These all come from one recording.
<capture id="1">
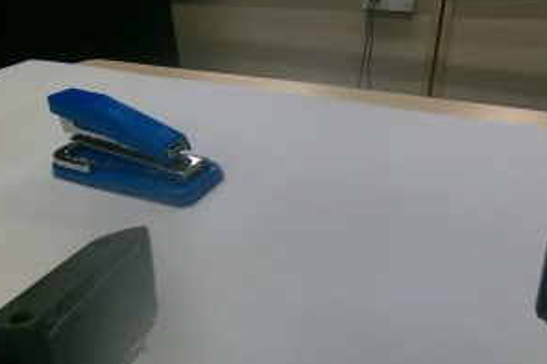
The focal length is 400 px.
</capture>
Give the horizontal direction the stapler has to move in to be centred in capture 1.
right

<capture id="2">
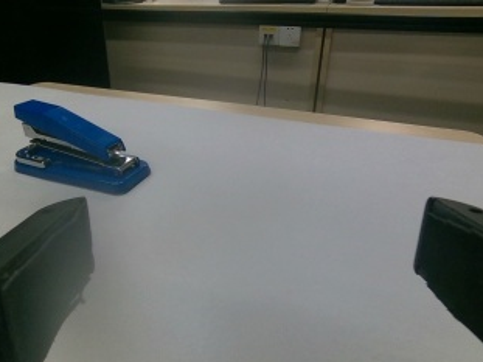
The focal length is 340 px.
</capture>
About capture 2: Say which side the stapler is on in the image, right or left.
left

